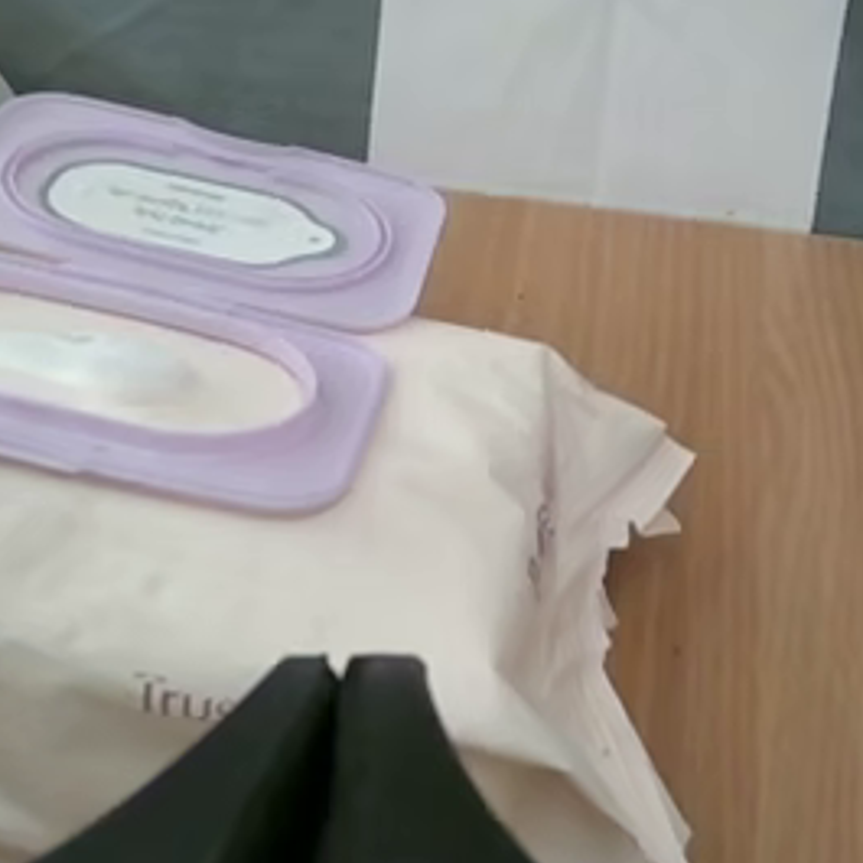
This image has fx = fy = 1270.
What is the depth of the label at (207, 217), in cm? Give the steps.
True span: about 6.7 cm
Edge pixels: (50, 183), (336, 245)
Apparent span = sqrt((336 - 50)^2 + (245 - 183)^2) = 293 px
Distance = focal length * true span / apparent span = 1270 * 6.7 / 293 = 29.0 cm
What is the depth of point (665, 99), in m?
0.43
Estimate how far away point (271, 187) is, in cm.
30.7
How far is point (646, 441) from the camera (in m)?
0.28
